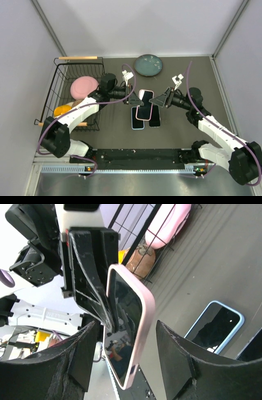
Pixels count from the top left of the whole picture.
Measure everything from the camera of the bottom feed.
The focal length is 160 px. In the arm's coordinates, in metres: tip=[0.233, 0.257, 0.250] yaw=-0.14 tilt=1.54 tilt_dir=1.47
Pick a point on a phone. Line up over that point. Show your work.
Phone: pixel (127, 315)
Spot straight below the gripper: (130, 326)
Error right in the image ~ 0.000 m
Error up in the image ~ 0.011 m
Image right, in the arm's axes = (cos(yaw), sin(yaw)) = (cos(-0.14), sin(-0.14)) = (0.990, -0.140)
Image up, in the arm's axes = (-sin(yaw), cos(yaw)) = (0.140, 0.990)
Move = error right * image right + error up * image up = 0.000 * (0.990, -0.140) + 0.011 * (0.140, 0.990) = (0.002, 0.011) m
Target = tip + move = (0.233, 0.257) + (0.002, 0.011) = (0.235, 0.268) m
Length of the move = sqrt(0.002**2 + 0.011**2) = 0.011 m
Lined up to begin with (within 0.02 m)? 0.011 < 0.02, so yes
